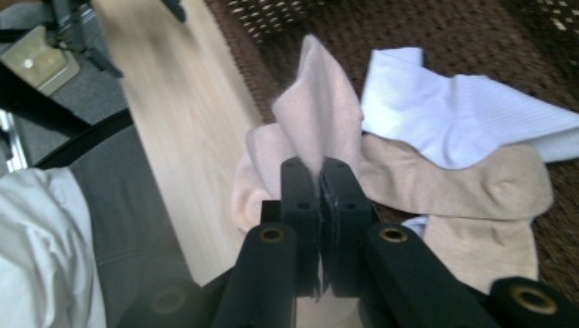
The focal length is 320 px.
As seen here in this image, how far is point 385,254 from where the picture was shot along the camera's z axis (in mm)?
66

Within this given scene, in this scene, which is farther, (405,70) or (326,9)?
(326,9)

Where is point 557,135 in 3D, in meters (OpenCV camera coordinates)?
(0.217, -0.023, 0.262)

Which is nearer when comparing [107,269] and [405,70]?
[405,70]

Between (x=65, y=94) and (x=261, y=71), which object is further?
(x=65, y=94)

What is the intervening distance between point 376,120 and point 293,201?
0.24 m

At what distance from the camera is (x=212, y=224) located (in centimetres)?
34.2

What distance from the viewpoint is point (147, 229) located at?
18.36 inches

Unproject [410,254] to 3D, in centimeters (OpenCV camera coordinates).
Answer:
(2.5, 1.8, 6.6)

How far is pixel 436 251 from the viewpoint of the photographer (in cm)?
26.6

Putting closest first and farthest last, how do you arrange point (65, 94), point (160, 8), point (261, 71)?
1. point (261, 71)
2. point (160, 8)
3. point (65, 94)

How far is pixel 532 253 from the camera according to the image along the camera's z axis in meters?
0.26

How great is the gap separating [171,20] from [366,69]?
0.827ft

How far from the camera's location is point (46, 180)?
0.47m

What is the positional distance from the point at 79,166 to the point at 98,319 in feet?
0.73

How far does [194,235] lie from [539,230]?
12.66 inches

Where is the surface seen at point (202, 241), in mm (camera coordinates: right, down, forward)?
(-93, 82, 341)

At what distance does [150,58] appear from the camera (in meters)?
0.40

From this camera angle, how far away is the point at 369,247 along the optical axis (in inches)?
2.78

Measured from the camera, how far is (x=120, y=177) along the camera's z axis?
46.3 centimetres

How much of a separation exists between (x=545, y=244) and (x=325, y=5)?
0.30 meters

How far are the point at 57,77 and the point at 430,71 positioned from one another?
1.41 m

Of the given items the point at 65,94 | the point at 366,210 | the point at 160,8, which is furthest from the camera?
the point at 65,94
